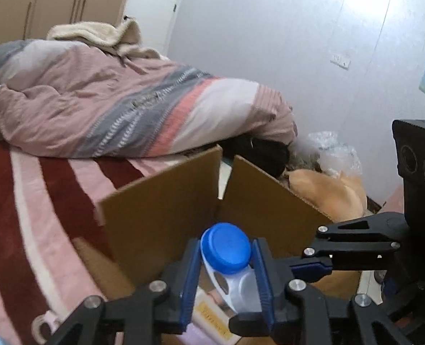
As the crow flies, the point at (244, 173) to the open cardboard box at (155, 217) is 10.2 cm.
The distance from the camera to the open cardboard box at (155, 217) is 20.2 cm.
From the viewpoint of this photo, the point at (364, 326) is 4.5 cm away.
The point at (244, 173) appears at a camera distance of 23.6 cm.
